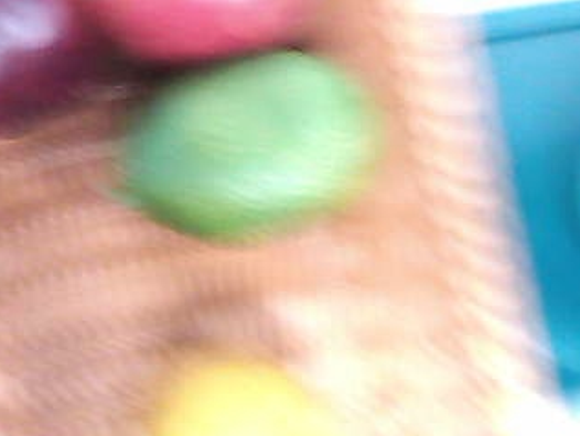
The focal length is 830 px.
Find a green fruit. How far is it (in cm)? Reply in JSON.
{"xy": [258, 145], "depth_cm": 25.8}
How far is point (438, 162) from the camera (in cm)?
26.4
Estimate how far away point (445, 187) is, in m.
0.264
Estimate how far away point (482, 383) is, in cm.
25.6
